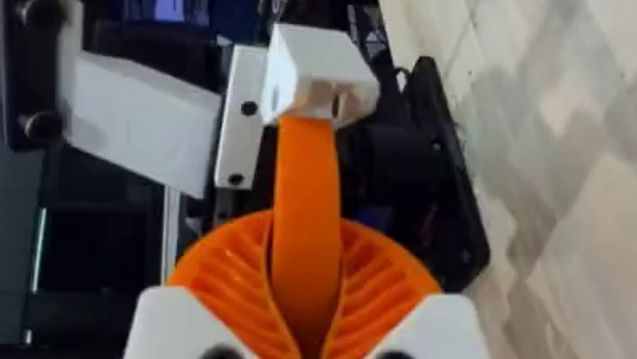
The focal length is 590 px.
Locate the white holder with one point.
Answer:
(316, 76)

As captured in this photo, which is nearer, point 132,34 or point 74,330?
point 132,34

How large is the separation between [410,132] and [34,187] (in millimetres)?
3365

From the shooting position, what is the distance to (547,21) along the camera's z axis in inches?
13.90

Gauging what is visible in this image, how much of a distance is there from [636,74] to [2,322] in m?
3.513

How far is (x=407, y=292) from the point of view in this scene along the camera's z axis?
15.6 centimetres

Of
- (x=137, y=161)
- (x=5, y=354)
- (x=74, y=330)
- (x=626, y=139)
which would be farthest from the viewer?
(x=74, y=330)

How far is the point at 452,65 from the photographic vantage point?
470 mm

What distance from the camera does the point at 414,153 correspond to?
0.436 meters

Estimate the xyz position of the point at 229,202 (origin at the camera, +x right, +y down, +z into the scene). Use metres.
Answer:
(-0.048, 0.012, 0.313)

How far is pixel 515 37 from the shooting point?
0.385 meters

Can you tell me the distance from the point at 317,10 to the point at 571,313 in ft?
1.965

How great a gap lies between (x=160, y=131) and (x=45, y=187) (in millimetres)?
3449

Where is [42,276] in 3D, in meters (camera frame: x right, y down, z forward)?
(-1.563, 0.547, 3.246)

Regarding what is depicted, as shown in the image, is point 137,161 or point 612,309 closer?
point 612,309

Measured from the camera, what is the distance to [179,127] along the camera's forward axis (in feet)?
1.023

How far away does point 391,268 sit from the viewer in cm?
16.3

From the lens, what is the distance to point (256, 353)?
0.445 ft
